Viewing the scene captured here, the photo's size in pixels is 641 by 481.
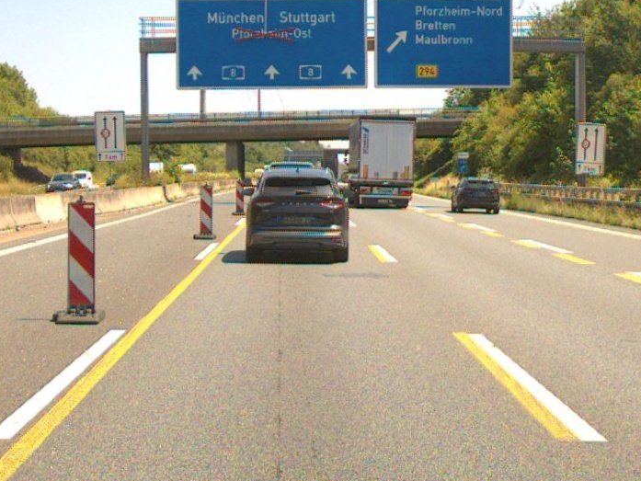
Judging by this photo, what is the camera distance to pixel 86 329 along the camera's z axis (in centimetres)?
1522

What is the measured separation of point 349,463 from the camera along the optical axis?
26.1ft

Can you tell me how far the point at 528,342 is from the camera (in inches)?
547

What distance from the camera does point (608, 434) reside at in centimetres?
890

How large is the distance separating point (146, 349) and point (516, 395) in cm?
408

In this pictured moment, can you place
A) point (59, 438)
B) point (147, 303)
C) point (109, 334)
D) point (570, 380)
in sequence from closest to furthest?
point (59, 438) → point (570, 380) → point (109, 334) → point (147, 303)

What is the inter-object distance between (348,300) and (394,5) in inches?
2172

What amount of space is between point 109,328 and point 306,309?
282cm

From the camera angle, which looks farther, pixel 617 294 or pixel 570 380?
pixel 617 294

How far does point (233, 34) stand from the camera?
72.0 metres

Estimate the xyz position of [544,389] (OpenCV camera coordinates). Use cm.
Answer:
(161, 102, 1071)

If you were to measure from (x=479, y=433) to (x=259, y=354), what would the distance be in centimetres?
417

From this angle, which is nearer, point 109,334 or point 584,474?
point 584,474

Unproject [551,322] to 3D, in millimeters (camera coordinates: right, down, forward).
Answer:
(2455, 830, 15800)

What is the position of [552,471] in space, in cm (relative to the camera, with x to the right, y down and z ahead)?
(121, 115, 780)

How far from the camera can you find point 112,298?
59.7 ft

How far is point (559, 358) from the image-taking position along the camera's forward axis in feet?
41.1

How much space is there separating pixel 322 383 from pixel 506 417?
186 centimetres

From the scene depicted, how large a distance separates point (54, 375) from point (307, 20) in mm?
61860

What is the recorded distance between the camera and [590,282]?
2156cm

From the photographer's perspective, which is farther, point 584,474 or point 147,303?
point 147,303

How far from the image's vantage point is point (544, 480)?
7474 mm

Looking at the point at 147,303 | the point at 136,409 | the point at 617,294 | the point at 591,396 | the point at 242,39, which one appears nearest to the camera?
the point at 136,409
